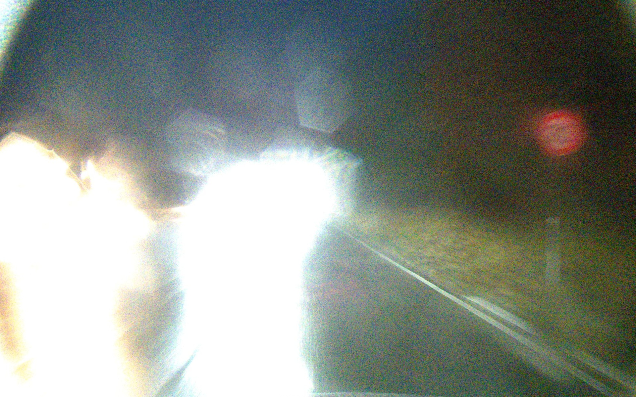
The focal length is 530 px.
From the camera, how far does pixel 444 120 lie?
2074cm

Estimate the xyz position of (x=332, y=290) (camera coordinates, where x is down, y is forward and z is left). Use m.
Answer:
(1.56, 9.19, -0.15)

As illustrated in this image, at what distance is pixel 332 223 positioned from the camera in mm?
35442

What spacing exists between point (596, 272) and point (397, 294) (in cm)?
328

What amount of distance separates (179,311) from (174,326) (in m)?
0.82

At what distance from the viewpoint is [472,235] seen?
14414 mm

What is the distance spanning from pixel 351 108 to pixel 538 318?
6058 centimetres

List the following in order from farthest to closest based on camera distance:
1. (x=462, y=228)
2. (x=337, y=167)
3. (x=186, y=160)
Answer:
(x=337, y=167), (x=186, y=160), (x=462, y=228)

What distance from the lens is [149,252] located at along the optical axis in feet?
48.9

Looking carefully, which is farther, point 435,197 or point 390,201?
point 390,201

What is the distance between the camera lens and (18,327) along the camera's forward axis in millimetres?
6287

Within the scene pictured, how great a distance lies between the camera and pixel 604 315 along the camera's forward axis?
22.7ft

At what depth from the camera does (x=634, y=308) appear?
7.14 metres

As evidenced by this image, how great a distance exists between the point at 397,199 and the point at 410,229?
471 inches

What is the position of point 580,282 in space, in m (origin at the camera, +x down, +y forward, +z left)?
(1.36, 8.68, -4.17)

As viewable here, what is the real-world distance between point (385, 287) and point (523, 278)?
7.91 feet

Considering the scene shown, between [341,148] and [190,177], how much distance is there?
1800 cm

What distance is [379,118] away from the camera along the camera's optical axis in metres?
37.9

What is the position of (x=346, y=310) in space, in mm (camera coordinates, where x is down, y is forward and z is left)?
(1555, 7588, -334)

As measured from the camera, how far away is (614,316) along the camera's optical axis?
6.86 metres

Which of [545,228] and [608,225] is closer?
[608,225]

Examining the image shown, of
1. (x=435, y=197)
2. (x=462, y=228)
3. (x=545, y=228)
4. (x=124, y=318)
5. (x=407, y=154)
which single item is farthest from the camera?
(x=407, y=154)
